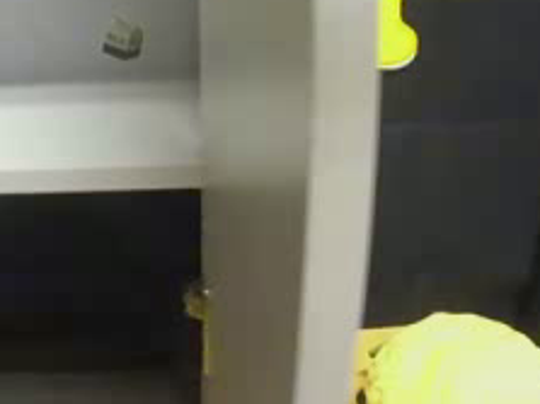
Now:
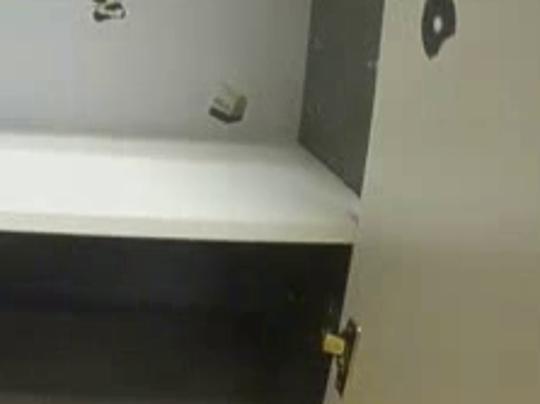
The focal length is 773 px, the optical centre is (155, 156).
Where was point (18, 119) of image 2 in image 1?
out of view
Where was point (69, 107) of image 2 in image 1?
out of view
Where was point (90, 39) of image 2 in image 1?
out of view
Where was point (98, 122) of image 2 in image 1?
out of view
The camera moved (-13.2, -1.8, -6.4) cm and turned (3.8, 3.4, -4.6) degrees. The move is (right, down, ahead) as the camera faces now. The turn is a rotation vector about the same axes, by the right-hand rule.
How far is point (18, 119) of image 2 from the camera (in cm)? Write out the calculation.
Match in image 1: out of view, so can't triangulate
Depth by eye ≈ 71.7 cm
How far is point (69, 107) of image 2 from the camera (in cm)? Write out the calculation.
Match in image 1: out of view, so can't triangulate
Depth by eye ≈ 71.9 cm
